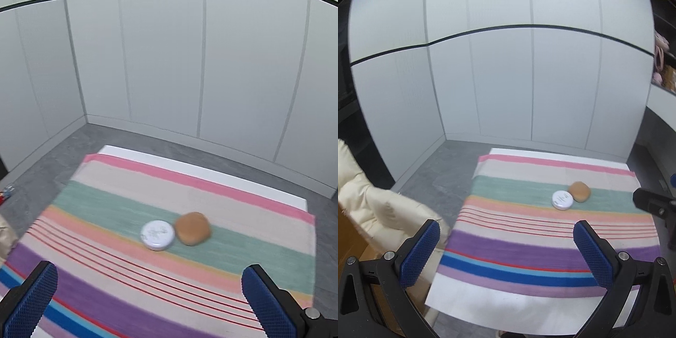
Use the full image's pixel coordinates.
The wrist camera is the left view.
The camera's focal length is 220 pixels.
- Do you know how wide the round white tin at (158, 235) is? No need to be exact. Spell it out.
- six centimetres
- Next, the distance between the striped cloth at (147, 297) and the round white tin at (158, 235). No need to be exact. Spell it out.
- eleven centimetres
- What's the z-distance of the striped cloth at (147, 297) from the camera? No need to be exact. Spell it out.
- thirty-two centimetres
